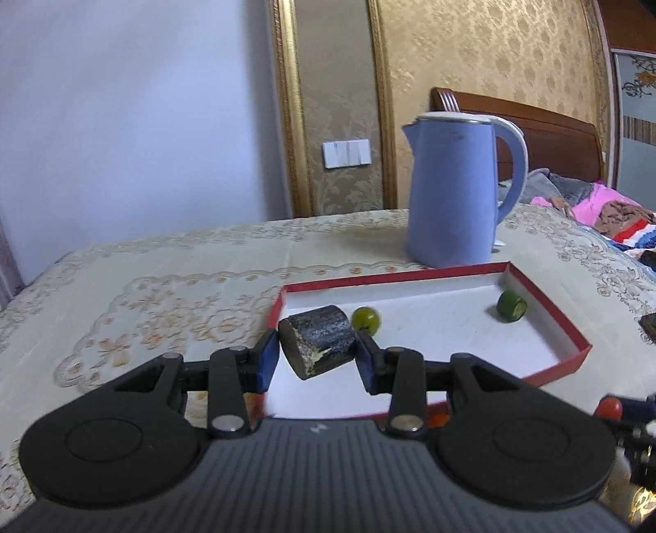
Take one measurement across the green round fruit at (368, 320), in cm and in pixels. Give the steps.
Real size ≈ 3.1 cm
Edge pixels: (352, 314), (380, 325)
Size in pixels = √((380 − 352)² + (325 − 314)²) = 30 px
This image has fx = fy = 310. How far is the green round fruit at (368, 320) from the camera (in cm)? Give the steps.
Distance = focal length × real size ÷ size in pixels = 310 × 3.1 ÷ 30 = 32.0 cm
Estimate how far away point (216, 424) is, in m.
0.060
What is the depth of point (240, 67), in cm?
87.3
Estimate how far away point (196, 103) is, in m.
0.883
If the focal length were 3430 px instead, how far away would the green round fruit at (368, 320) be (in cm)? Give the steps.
Distance = focal length × real size ÷ size in pixels = 3430 × 3.1 ÷ 30 = 354.4 cm
